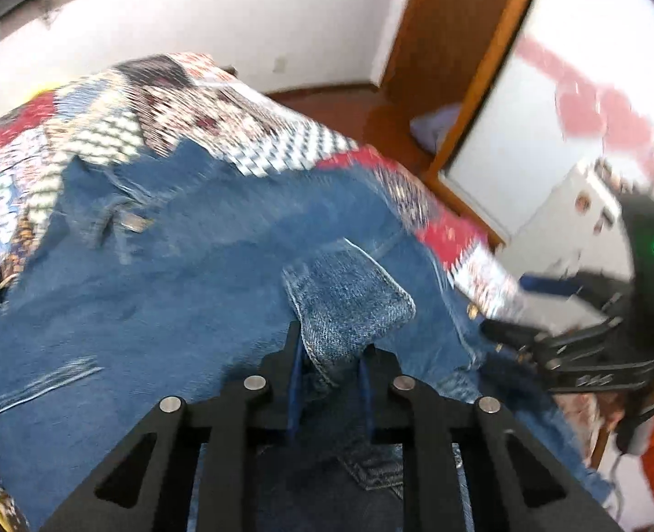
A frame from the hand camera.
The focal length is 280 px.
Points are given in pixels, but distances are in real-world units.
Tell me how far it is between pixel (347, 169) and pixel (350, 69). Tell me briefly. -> 186.6 centimetres
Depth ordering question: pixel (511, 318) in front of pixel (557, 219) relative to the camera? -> Yes
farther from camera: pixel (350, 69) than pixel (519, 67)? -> Yes
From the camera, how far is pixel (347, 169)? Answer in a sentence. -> The depth is 28.1 centimetres.
